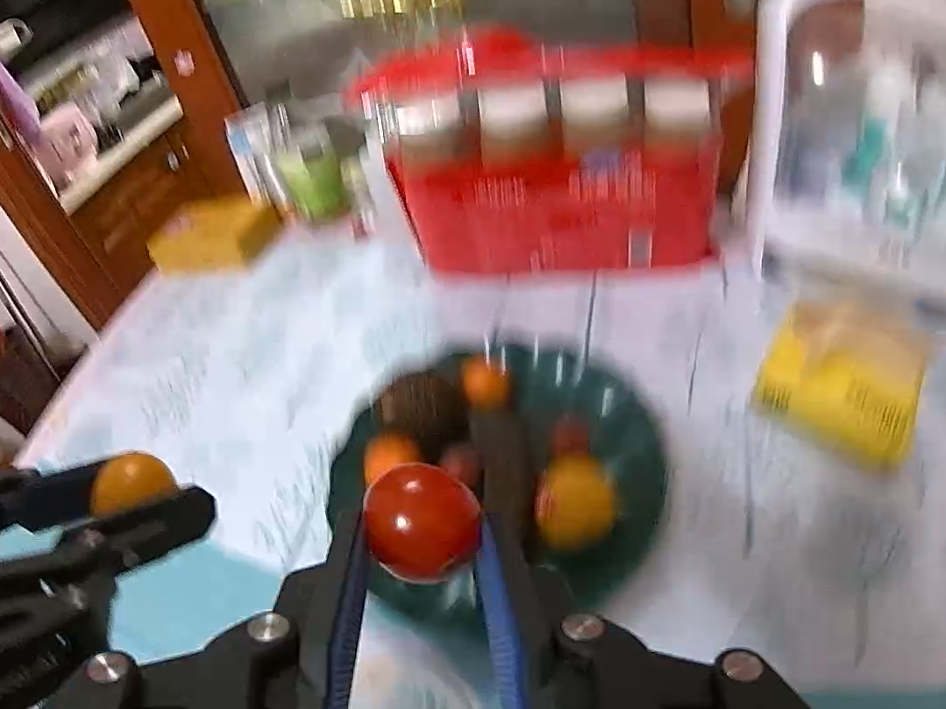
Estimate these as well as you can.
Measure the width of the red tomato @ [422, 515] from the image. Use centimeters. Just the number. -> 2.6
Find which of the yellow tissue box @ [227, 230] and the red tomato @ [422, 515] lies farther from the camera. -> yellow tissue box
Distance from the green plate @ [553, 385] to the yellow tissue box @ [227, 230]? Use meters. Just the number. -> 0.472
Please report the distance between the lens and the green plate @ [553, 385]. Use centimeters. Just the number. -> 41.0
